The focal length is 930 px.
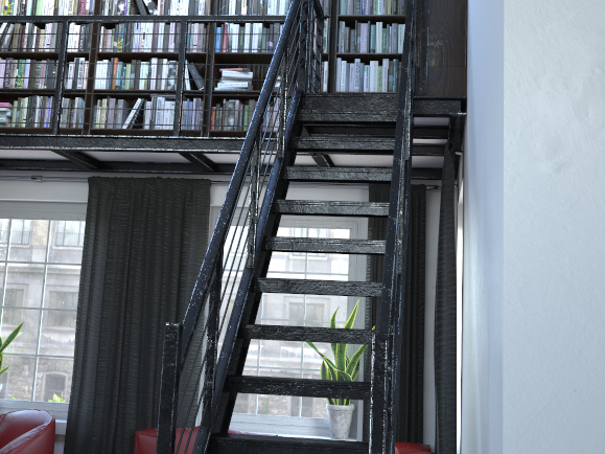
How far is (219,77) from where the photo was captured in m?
6.89

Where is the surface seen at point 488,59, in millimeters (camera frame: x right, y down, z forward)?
(546, -492, 2684)

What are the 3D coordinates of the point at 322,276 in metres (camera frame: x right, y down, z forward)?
(0.15, 0.36, 6.84)

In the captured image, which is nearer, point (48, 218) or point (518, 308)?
point (518, 308)

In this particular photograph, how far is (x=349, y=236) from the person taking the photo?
6831 mm

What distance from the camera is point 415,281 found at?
21.2 feet

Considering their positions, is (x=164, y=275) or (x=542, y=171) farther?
(x=164, y=275)

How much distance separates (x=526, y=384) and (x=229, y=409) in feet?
4.94

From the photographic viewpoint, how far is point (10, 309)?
23.4 ft

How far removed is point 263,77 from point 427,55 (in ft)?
8.01

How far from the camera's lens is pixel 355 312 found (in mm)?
6289

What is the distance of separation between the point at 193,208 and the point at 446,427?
2.70 metres

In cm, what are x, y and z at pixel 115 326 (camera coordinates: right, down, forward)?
(-135, 71, 679)

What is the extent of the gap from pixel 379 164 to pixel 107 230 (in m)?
2.07

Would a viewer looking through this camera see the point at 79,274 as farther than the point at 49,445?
Yes

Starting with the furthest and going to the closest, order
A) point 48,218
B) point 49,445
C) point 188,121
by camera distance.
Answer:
1. point 48,218
2. point 188,121
3. point 49,445

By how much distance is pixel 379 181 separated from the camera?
13.8 feet

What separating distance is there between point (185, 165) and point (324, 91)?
119cm

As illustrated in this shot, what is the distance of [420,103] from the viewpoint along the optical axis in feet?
15.2

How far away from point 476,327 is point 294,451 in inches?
29.8

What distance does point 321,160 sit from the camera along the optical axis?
6135mm

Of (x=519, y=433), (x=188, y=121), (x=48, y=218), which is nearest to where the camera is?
(x=519, y=433)

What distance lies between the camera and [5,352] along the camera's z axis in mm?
7118
